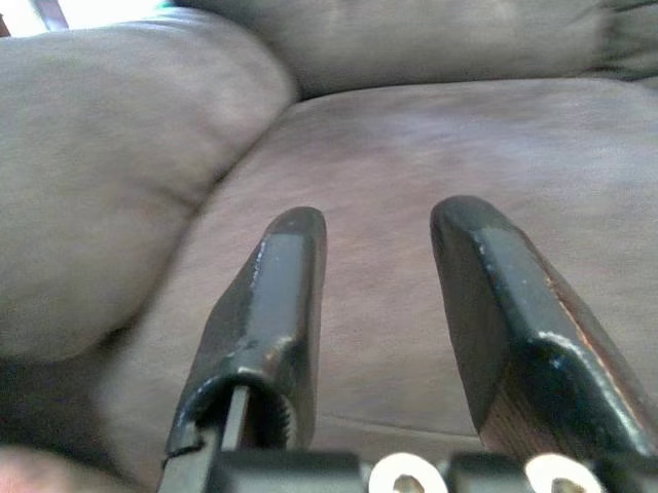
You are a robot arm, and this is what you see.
| lens-to-spot at pixel <69, 84> distance | 30.9 centimetres |
| the spot at pixel <621, 236> distance from lens | 26.4 centimetres |
| camera-to-spot at pixel <287, 173> distance | 37.5 centimetres |
| which nearer the spot at pixel <478, 267> or the spot at pixel <27, 54> | the spot at pixel <478, 267> |
